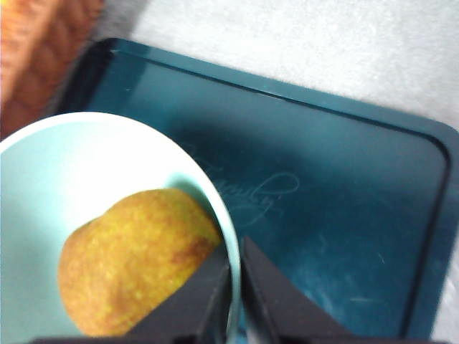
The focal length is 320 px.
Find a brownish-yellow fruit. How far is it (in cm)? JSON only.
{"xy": [123, 261], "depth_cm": 11.7}
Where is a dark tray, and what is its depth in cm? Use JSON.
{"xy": [341, 185], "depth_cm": 19.4}
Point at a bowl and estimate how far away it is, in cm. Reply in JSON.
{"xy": [70, 164], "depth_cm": 15.1}
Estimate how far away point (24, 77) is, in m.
0.195
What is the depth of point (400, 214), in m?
0.185
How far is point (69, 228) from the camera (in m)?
0.165
